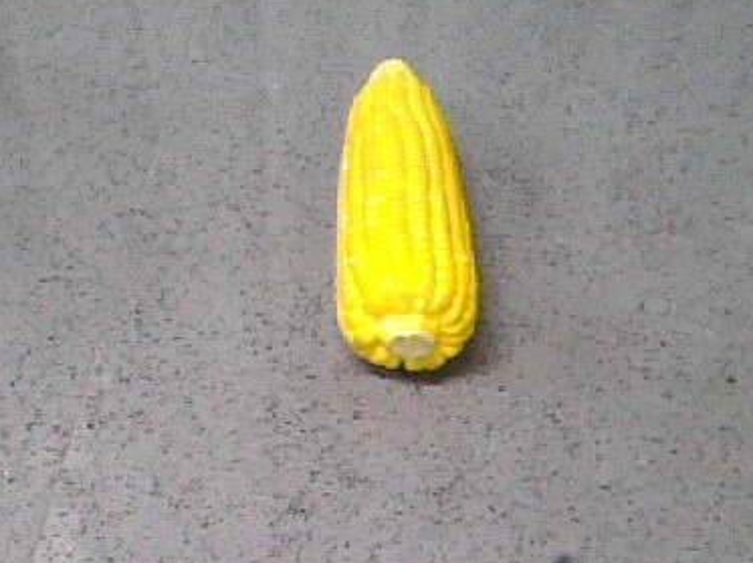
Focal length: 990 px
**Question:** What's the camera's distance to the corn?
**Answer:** ~35.1 cm

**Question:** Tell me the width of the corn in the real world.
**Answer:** ~4.9 cm

